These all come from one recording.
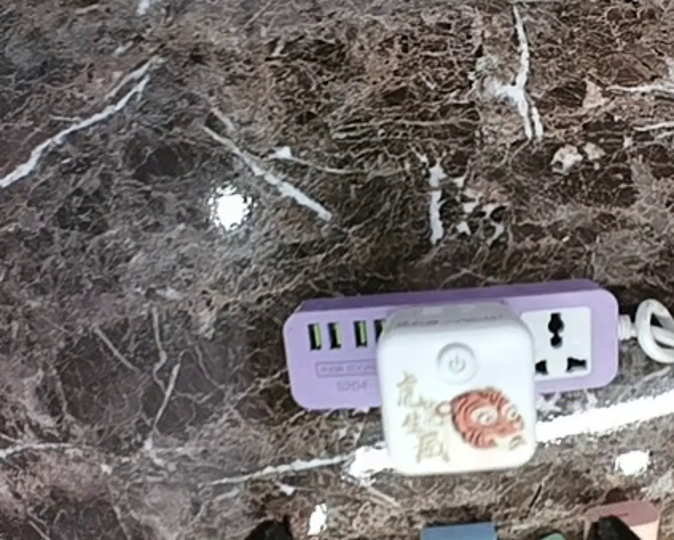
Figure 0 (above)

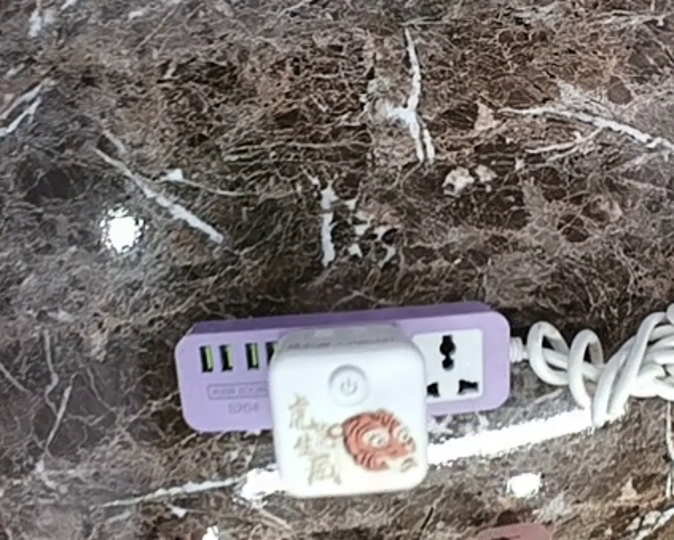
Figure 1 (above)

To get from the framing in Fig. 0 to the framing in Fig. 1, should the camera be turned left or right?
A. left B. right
B. right
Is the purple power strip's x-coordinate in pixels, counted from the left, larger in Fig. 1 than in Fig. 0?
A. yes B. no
B. no
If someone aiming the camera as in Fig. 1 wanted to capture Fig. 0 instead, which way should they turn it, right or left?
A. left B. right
A. left
